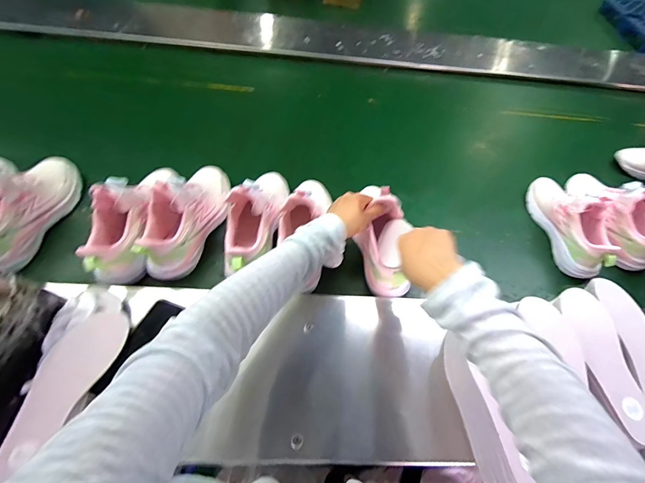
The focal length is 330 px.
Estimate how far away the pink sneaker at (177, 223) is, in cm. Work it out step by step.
Opposite edges: (202, 167), (170, 280)
Real size across the view ≈ 22.4 cm
Size in the image = √((202 − 170)² + (280 − 167)²) = 117 px
Depth = focal length × real size / size in the image = 330 × 22.4 / 117 = 63.2 cm
